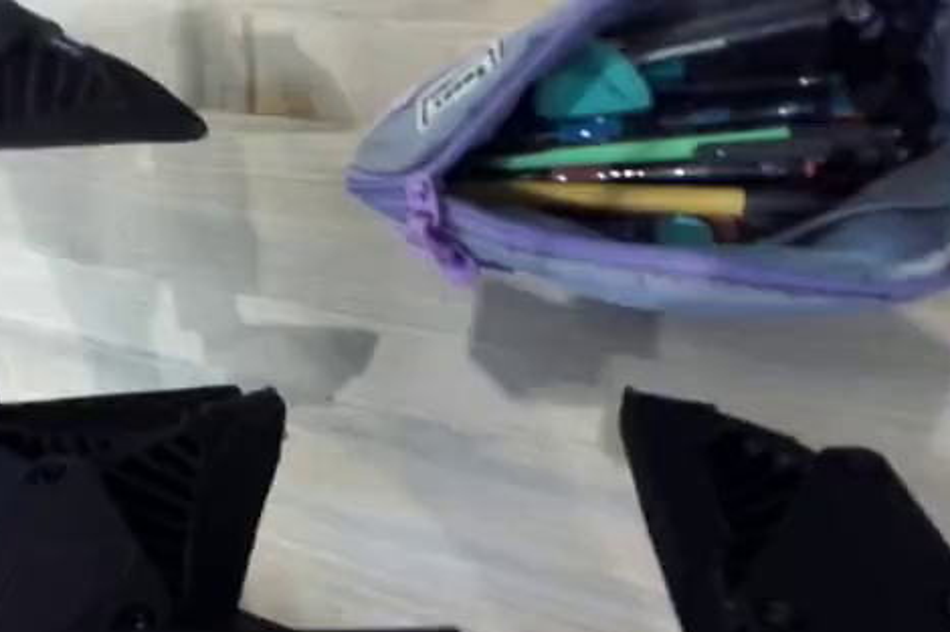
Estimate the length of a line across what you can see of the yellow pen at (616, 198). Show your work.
Physical size: about 8.5 cm
Edge pixels: (508, 195), (744, 203)
Size in the image = sqrt((744 - 508)^2 + (203 - 195)^2) = 236 px
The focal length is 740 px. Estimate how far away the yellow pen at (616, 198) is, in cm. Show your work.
Distance = focal length * physical size / size in the image = 740 * 8.5 / 236 = 26.7 cm
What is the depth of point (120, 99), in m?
0.244
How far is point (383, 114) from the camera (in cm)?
33.9
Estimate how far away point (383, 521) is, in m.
0.395
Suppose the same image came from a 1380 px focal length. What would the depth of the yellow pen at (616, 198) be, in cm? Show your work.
Distance = focal length * physical size / size in the image = 1380 * 8.5 / 236 = 49.7 cm
